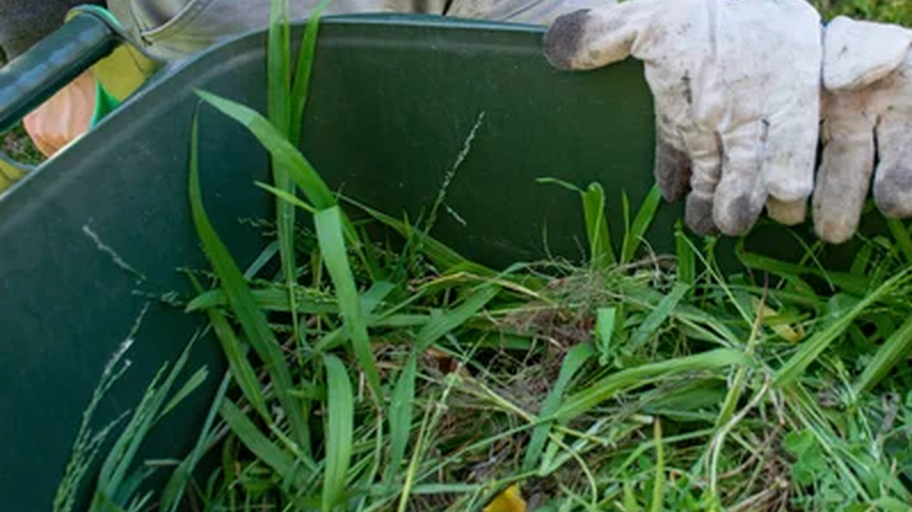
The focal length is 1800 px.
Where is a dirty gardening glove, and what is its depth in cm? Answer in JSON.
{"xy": [716, 97], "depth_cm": 125.6}
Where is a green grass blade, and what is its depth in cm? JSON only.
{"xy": [245, 305], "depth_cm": 128.4}
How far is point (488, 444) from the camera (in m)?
1.287
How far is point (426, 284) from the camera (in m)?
1.375
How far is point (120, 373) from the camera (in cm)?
120.9
